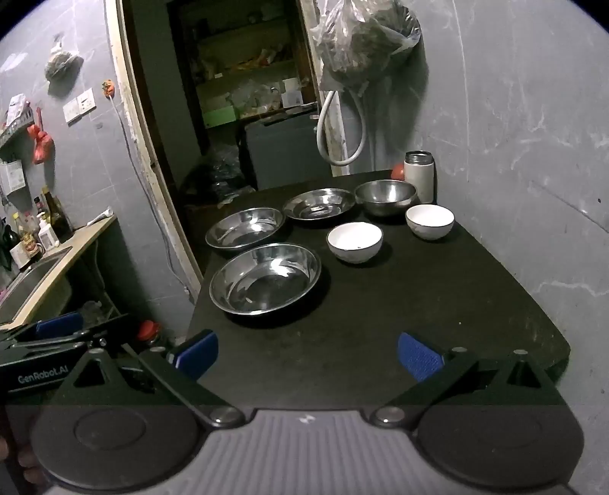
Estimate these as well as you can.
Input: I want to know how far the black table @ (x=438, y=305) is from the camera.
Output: 33.3 cm.
